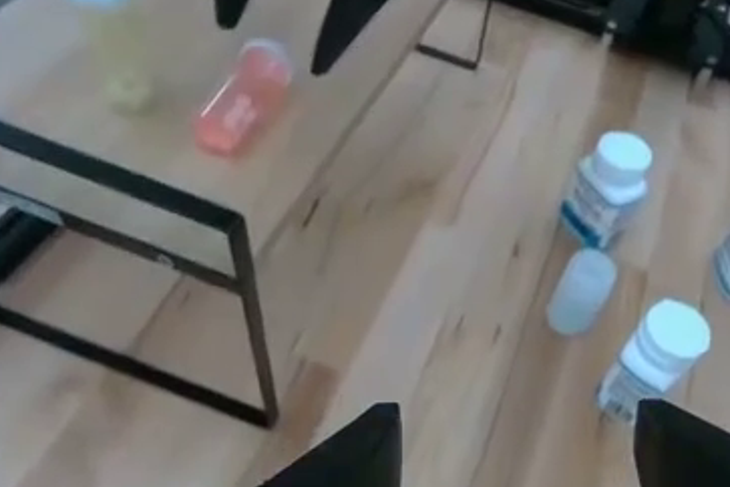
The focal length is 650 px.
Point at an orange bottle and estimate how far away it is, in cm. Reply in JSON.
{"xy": [244, 97], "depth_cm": 32.6}
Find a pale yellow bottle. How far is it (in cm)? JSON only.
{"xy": [105, 31], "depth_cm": 27.9}
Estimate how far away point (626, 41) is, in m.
0.68
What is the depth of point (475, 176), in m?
0.54
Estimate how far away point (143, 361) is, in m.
0.40
